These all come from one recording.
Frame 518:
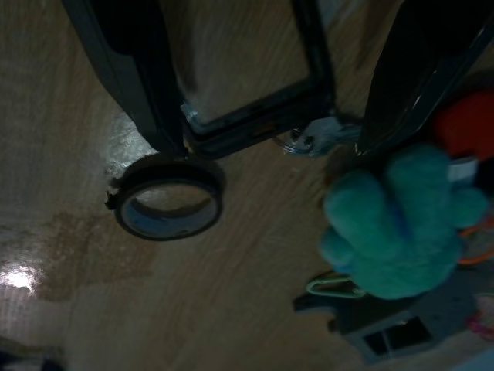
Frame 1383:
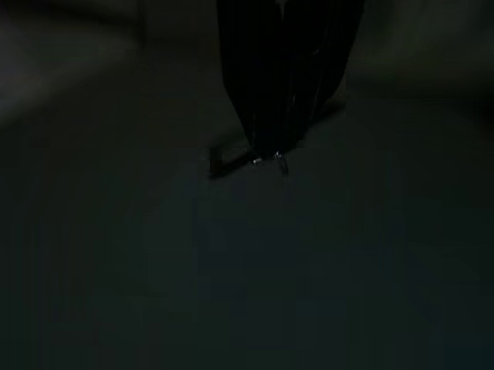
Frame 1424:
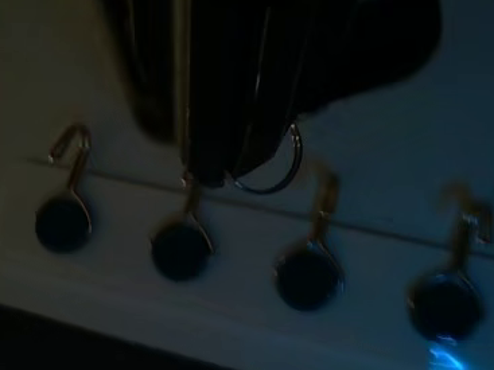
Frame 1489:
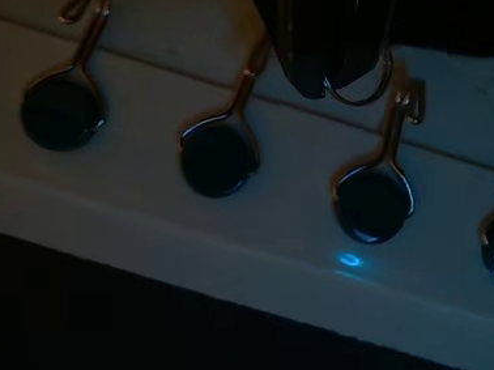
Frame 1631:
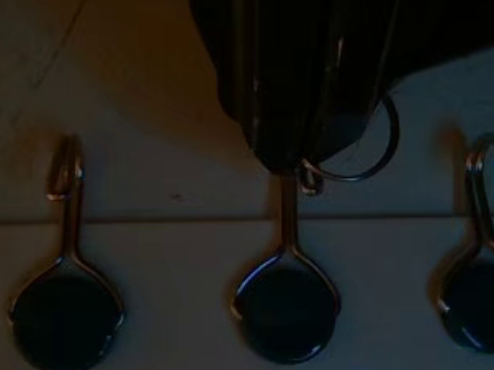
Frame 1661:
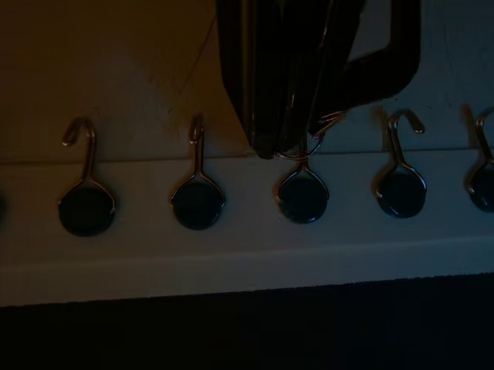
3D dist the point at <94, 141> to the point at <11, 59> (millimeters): 41
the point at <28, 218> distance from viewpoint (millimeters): 101
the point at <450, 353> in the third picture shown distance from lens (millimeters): 178
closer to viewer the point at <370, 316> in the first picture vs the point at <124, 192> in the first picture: point at <124, 192> in the first picture
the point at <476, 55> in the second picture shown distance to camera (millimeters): 855
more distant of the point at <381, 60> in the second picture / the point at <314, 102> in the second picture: point at <381, 60> in the second picture
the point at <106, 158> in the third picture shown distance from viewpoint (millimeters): 186
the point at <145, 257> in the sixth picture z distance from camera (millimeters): 103
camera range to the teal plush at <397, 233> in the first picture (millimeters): 144
